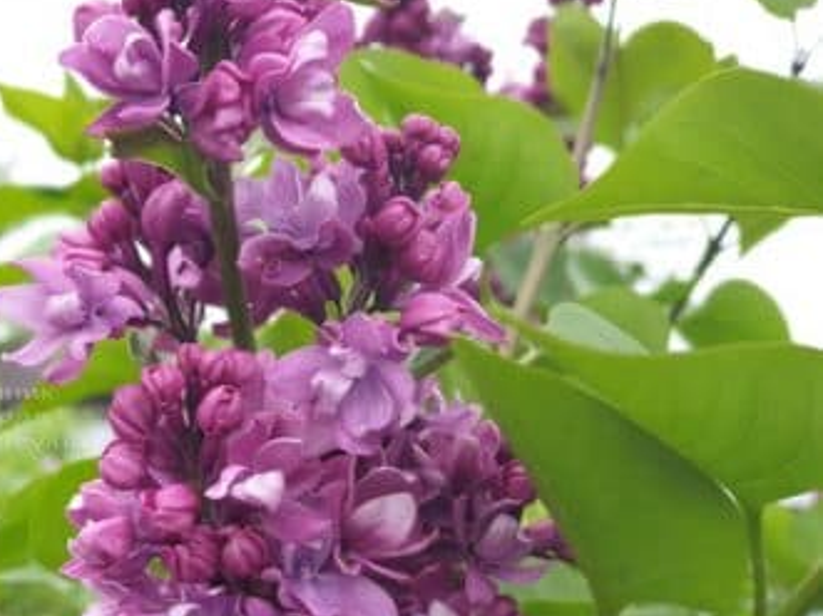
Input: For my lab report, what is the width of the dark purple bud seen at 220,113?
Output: The dark purple bud seen at 220,113 has a width of 9 mm.
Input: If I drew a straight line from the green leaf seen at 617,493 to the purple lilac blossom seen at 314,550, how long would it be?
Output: The green leaf seen at 617,493 and the purple lilac blossom seen at 314,550 are 43 mm apart.
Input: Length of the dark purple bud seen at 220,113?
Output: The longest side of the dark purple bud seen at 220,113 is approximately 13 mm.
